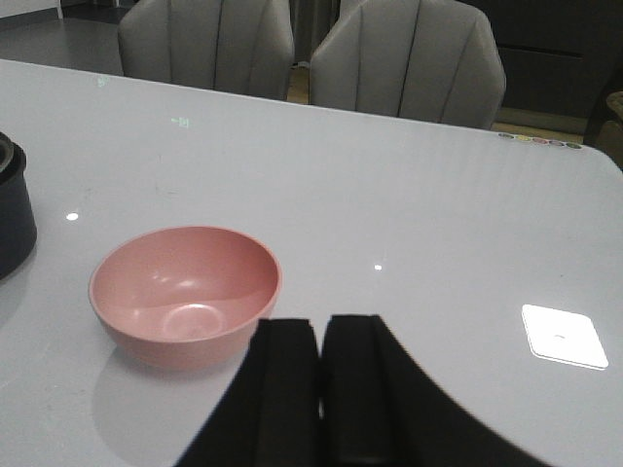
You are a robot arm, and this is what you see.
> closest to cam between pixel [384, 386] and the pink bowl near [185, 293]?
Pixel [384, 386]
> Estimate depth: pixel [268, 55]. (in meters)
Roughly 1.206 m
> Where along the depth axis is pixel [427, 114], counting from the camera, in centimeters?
Roughly 120.6 cm
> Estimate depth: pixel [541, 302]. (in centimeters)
Roughly 45.5 cm
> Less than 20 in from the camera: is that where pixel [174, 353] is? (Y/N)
Y
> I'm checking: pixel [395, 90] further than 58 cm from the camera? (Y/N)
Y
